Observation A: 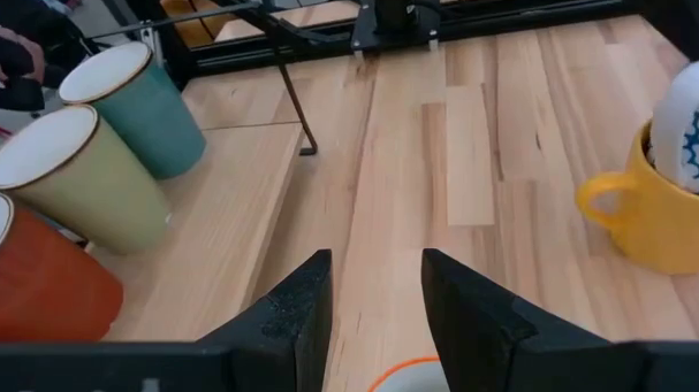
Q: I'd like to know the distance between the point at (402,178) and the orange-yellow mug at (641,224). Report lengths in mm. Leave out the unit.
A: 206
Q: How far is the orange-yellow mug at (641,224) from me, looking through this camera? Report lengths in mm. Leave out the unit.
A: 257
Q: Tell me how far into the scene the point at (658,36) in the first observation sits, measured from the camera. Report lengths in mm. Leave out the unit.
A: 439
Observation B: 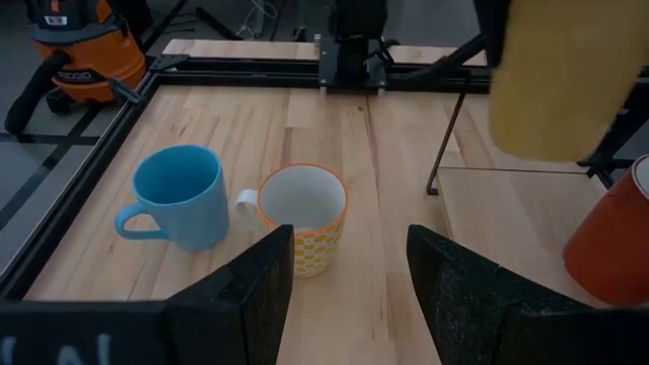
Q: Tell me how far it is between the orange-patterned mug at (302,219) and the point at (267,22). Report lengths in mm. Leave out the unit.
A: 3017
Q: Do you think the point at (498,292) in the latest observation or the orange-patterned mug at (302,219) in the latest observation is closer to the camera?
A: point at (498,292) in the latest observation
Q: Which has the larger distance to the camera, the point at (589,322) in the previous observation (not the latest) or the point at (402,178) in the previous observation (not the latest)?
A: point at (402,178) in the previous observation (not the latest)
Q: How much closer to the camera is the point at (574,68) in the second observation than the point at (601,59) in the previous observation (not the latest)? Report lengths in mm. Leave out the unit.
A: 237
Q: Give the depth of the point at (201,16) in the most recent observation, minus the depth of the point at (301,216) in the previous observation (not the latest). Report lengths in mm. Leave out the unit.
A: 2584
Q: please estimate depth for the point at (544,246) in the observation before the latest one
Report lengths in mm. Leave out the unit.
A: 314
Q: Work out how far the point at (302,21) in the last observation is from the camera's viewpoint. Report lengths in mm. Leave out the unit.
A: 2837
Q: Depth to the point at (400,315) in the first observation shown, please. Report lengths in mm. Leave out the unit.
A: 306
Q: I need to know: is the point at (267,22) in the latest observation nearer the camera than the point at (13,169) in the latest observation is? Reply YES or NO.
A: NO
